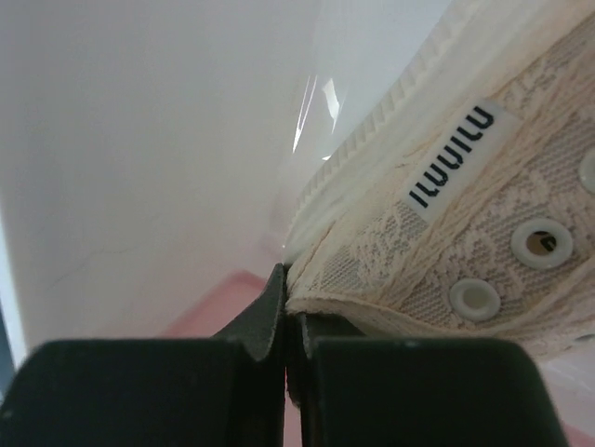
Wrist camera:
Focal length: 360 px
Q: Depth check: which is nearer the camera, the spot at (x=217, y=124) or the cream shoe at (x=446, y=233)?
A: the cream shoe at (x=446, y=233)
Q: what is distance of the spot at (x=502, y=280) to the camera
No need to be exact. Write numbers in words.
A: eight centimetres
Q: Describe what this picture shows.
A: A black gripper is at the edge of a cream, lace-like shoe with pale eyelets and a small white label, against a pale, blurry background with some pink.
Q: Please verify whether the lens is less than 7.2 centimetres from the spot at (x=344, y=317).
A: no
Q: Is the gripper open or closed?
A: The gripper looks closed, with its two fingers nearly together.
